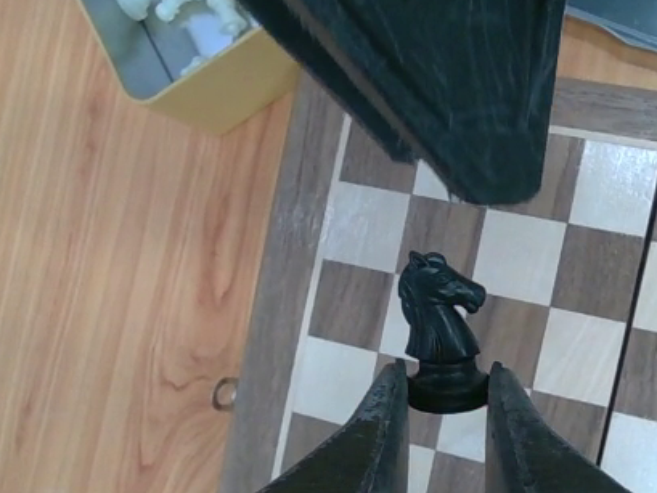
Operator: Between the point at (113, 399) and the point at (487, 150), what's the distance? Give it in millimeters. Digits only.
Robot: 280
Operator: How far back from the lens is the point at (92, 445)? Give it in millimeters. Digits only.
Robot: 340
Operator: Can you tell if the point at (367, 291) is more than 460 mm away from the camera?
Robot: no
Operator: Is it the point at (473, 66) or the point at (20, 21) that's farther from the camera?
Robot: point at (20, 21)
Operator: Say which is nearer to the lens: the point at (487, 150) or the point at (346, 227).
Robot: point at (487, 150)
